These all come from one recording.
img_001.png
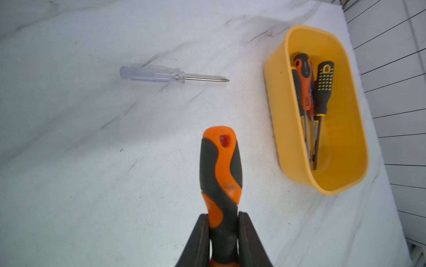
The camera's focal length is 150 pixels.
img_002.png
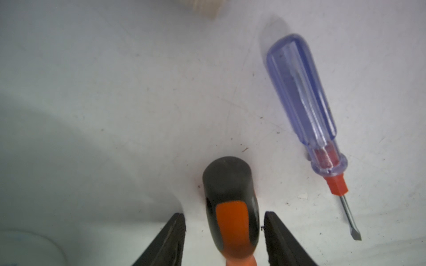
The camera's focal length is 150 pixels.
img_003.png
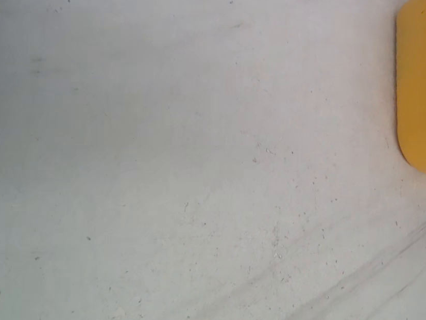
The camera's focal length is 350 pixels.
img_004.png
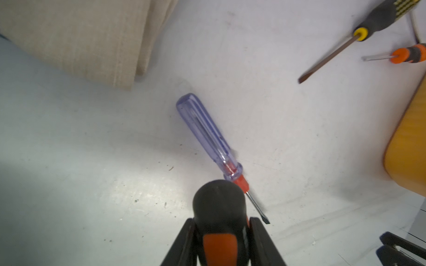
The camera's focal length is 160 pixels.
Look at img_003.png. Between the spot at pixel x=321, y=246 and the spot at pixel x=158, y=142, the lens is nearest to the spot at pixel x=158, y=142.
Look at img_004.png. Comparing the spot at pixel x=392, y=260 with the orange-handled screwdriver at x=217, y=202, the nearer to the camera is the orange-handled screwdriver at x=217, y=202.
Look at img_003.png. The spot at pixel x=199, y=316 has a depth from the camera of 0.26 m.
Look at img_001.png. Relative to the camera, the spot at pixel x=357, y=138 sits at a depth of 0.27 m.
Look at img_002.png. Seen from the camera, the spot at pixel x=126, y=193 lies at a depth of 0.09 m.
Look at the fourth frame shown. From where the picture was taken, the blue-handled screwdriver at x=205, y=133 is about 0.13 m away.
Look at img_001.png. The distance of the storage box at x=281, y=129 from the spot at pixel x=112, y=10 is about 0.27 m.
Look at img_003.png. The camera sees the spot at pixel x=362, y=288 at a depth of 0.33 m.
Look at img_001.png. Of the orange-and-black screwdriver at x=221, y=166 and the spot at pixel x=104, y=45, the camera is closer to the orange-and-black screwdriver at x=221, y=166.
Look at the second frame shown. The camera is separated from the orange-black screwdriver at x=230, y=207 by 0.07 m.
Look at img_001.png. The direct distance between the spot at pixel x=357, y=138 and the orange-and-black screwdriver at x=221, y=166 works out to 0.31 m.
